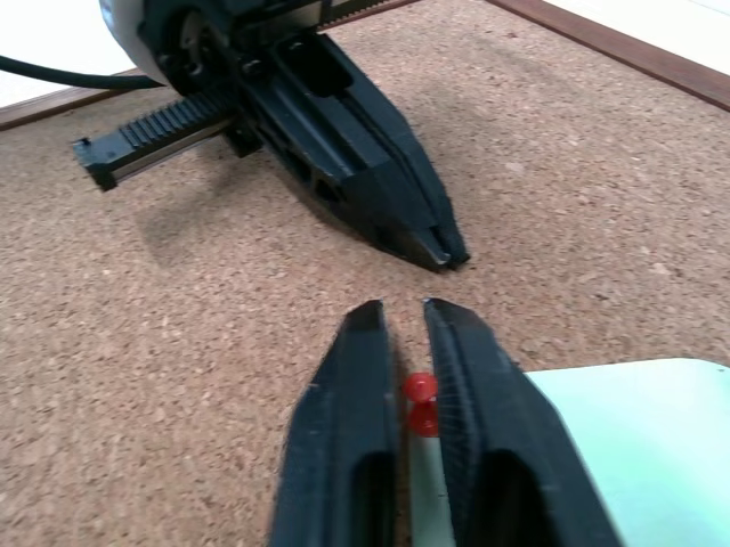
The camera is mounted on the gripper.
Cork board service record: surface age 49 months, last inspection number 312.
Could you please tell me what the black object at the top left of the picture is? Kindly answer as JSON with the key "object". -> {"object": "robotic gripper"}
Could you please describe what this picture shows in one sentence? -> The picture shows two dark robotic grippers over a speckled brown cork surface, with a small shiny red object and a pale green sheet near the closer gripper.
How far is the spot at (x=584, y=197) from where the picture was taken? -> 0.135 m from the camera.
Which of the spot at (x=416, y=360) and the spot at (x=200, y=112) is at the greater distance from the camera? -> The spot at (x=200, y=112) lies farther out.
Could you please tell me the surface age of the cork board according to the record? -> The surface age of the cork board is 49 months.
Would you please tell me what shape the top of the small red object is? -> The top of the small red object looks rounded.
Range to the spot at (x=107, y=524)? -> I'd estimate 0.088 m.
